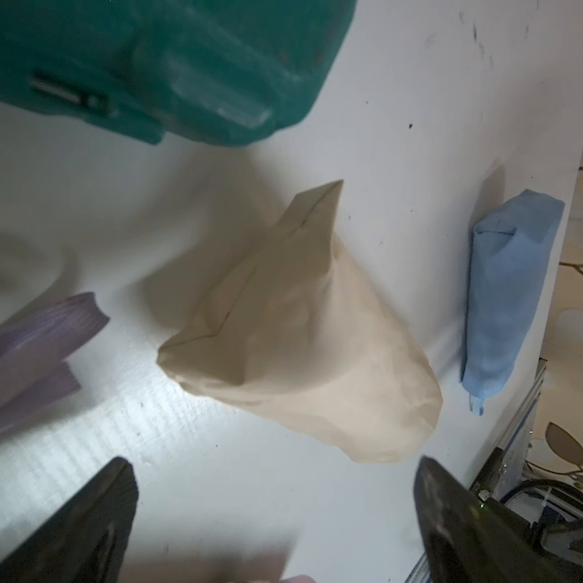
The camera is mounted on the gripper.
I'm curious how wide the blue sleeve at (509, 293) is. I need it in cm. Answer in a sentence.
I'd estimate 6.1 cm.
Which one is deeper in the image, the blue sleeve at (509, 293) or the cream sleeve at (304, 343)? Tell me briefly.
The blue sleeve.
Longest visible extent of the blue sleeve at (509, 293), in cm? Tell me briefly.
Maybe 17.7 cm.
